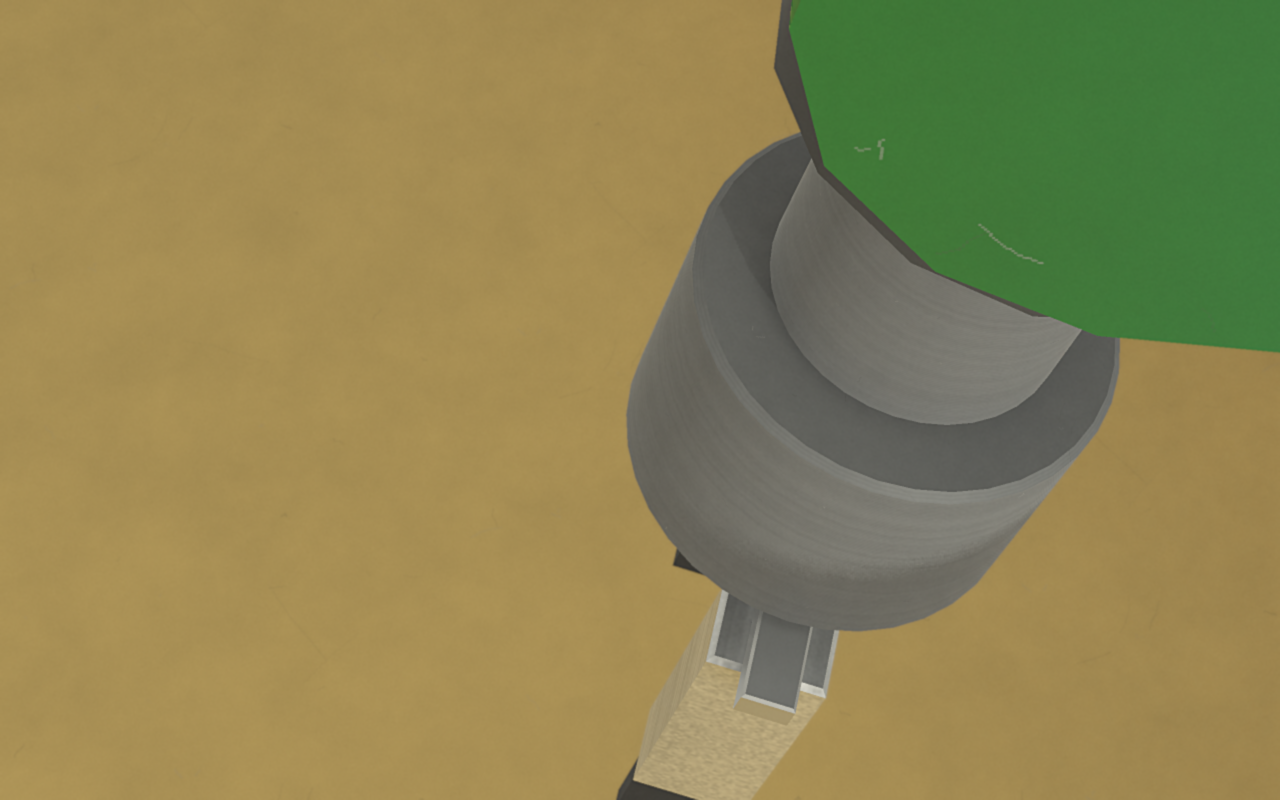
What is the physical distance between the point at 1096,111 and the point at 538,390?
4.507 ft

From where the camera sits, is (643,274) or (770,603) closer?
(770,603)

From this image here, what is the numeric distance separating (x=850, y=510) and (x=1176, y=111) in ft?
0.416

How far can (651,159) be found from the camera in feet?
5.675

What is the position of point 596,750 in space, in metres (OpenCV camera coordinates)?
(-0.026, 0.210, 1.481)

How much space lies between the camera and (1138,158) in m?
0.261

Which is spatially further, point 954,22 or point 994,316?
point 994,316

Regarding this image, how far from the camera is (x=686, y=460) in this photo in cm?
38.8

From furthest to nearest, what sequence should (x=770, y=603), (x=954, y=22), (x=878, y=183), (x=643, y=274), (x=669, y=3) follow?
(x=669, y=3) > (x=643, y=274) > (x=770, y=603) > (x=878, y=183) > (x=954, y=22)

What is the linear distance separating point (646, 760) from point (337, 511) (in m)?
1.151

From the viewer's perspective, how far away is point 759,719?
0.417m

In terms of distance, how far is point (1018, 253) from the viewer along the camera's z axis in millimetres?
277

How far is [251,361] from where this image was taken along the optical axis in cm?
163.9

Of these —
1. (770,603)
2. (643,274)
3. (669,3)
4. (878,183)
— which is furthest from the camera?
(669,3)

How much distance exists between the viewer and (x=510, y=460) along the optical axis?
1594 mm

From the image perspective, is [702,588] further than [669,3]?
No

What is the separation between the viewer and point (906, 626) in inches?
60.04

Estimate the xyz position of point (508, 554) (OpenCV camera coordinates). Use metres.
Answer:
(-0.083, 0.097, 1.556)

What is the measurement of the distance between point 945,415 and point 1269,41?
12.8 centimetres

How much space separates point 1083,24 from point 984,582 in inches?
51.85

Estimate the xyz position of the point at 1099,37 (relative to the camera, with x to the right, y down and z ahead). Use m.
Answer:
(0.046, -0.036, 0.246)

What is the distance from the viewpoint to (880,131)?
26.2 centimetres

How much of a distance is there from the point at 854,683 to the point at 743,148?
1.387ft
